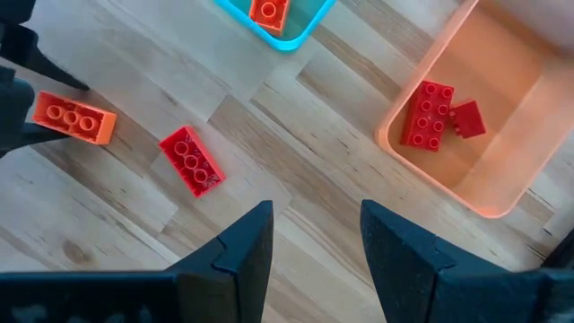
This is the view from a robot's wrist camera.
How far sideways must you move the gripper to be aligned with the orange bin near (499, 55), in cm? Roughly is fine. right by 20 cm
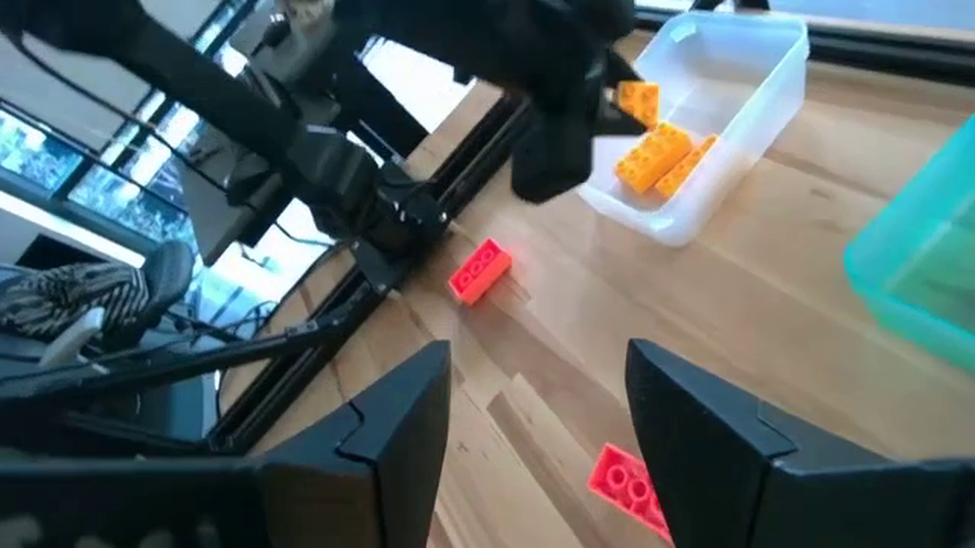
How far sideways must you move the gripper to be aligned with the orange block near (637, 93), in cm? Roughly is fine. right by 9 cm
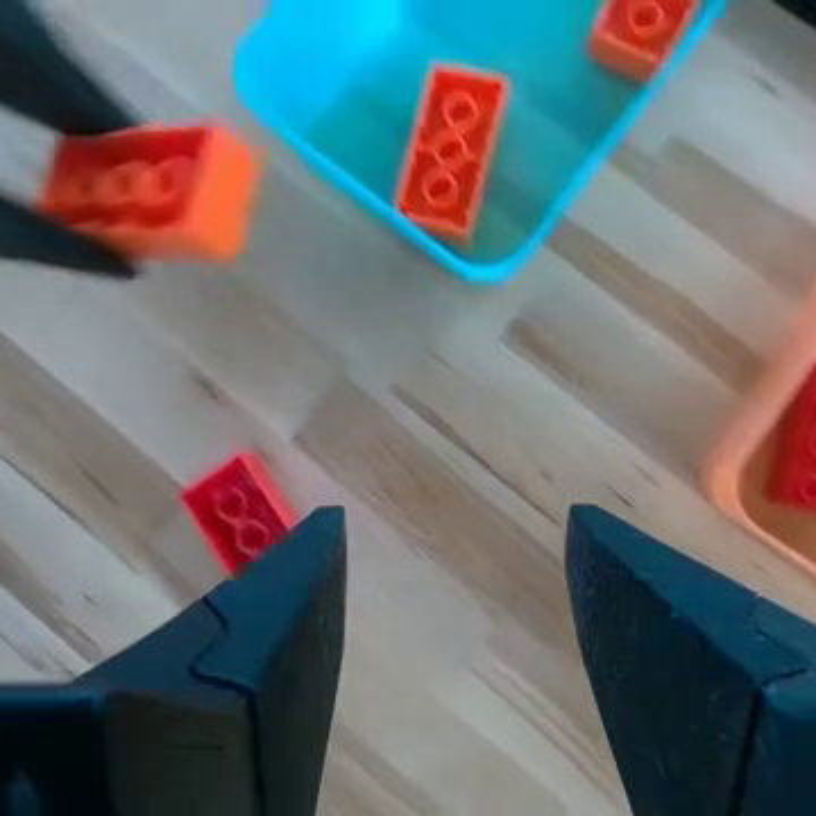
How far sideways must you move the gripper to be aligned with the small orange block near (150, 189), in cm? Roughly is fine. left by 8 cm
